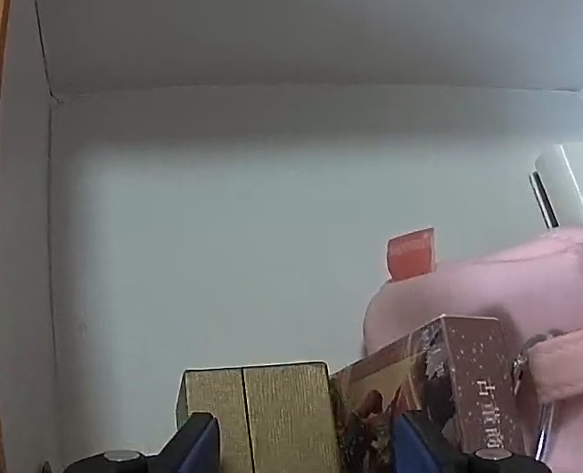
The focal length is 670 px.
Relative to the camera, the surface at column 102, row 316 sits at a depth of 24.5 cm.
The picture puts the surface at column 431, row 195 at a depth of 29.6 cm.
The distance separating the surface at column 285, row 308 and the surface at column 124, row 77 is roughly 12.5 cm.
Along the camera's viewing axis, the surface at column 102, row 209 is 26.5 cm out.
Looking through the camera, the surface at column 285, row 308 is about 26.0 cm away.
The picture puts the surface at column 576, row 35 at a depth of 30.5 cm.
